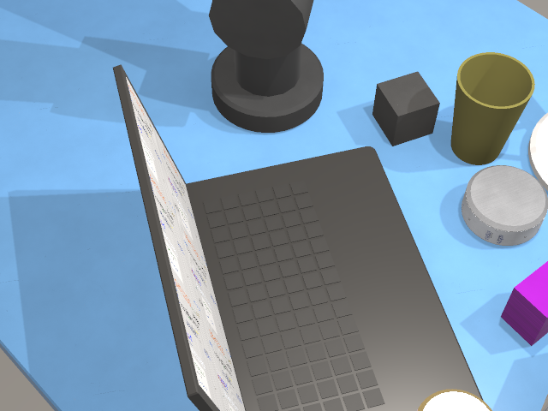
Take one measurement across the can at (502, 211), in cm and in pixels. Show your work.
Actual size ≈ 8.6 cm
Edge pixels: (492, 242), (517, 168)
Size in the image = √((517 − 492)² + (242 − 168)²) = 78 px
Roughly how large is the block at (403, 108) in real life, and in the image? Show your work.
Actual size ≈ 7.5 cm
Edge pixels: (375, 118), (436, 98)
Size in the image = √((436 − 375)² + (118 − 98)²) = 64 px
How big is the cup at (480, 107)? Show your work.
Actual size ≈ 12.3 cm
Edge pixels: (455, 154), (509, 55)
Size in the image = √((509 − 455)² + (154 − 55)²) = 113 px
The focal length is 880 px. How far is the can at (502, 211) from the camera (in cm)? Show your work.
Distance from the camera = focal length × actual size ÷ size in the image = 880 × 8.6 ÷ 78 = 97.0 cm
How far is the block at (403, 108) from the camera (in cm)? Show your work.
Distance from the camera = focal length × actual size ÷ size in the image = 880 × 7.5 ÷ 64 = 103.1 cm
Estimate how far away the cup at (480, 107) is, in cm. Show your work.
Distance from the camera = focal length × actual size ÷ size in the image = 880 × 12.3 ÷ 113 = 95.8 cm
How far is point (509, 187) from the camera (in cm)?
91.9
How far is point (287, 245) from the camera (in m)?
0.903
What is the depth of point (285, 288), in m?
0.874
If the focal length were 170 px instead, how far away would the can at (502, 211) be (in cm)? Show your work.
Distance from the camera = focal length × actual size ÷ size in the image = 170 × 8.6 ÷ 78 = 18.7 cm
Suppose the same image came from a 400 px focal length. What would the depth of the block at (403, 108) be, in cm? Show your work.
Distance from the camera = focal length × actual size ÷ size in the image = 400 × 7.5 ÷ 64 = 46.9 cm
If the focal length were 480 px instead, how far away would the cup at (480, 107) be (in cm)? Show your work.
Distance from the camera = focal length × actual size ÷ size in the image = 480 × 12.3 ÷ 113 = 52.2 cm
